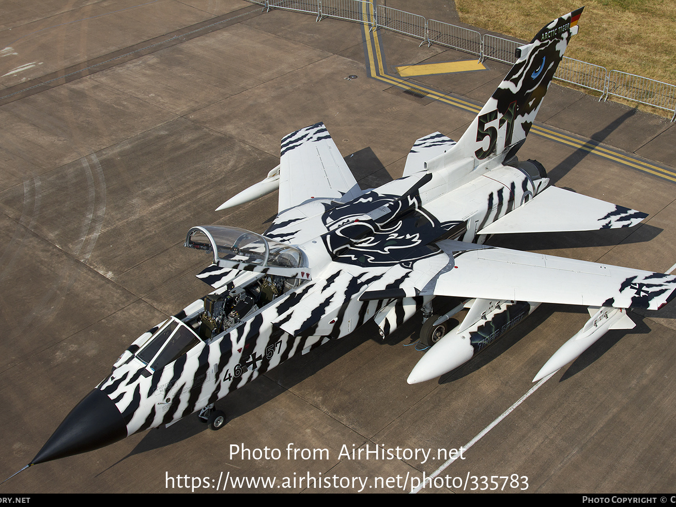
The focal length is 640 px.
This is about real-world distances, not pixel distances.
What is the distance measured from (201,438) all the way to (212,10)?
85.0 feet

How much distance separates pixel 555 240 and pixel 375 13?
1796 cm

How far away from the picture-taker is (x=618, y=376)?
46.8 ft

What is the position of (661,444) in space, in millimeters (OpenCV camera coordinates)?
(6470, 3810, 12795)

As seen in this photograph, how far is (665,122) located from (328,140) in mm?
12811

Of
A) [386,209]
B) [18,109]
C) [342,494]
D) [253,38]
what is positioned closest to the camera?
[342,494]

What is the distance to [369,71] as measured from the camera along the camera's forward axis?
1069 inches

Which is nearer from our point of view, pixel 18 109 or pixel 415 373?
pixel 415 373

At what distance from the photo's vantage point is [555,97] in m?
25.0

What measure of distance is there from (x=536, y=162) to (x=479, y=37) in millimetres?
13515

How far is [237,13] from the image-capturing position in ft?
107

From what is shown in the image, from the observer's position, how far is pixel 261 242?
13.0 m

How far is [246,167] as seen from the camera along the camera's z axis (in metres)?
21.7

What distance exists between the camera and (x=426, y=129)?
23.3 m

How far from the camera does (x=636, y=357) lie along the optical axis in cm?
1468

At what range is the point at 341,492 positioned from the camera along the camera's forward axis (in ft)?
40.3

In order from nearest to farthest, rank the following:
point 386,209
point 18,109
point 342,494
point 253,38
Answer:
1. point 342,494
2. point 386,209
3. point 18,109
4. point 253,38

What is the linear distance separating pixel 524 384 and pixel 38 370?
11053 mm

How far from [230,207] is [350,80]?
1038 cm

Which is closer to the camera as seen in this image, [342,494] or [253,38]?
[342,494]

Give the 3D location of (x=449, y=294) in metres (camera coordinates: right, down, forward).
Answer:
(2.40, 0.89, 13.80)

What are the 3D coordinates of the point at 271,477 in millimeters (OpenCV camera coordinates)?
(-1305, 4368, 12605)

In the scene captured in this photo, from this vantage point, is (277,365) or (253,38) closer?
(277,365)
